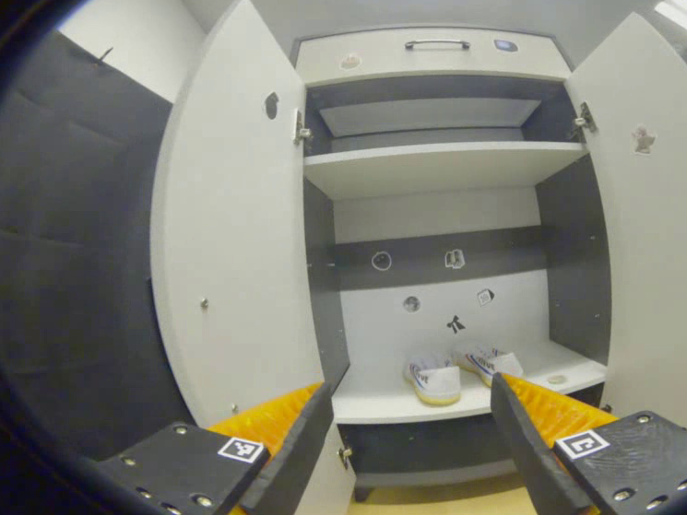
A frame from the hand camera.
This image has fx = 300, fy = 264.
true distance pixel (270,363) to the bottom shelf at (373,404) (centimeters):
27.1
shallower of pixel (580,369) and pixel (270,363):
pixel (270,363)
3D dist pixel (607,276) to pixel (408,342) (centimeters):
47.4
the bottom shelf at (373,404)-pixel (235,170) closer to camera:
pixel (235,170)
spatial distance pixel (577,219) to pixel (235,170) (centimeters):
57.6
